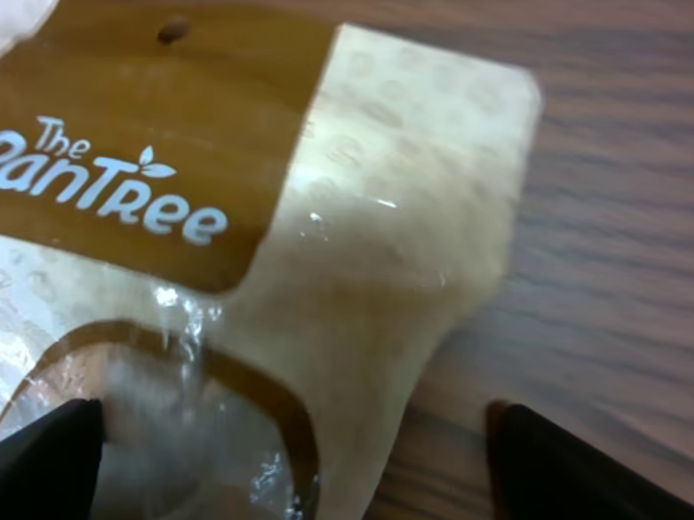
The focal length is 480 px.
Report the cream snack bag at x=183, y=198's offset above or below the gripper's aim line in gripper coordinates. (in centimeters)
3.8cm up.

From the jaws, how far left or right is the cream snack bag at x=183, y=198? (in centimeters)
2.6cm to the left.

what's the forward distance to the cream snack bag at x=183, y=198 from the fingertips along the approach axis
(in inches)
About 1.0in.

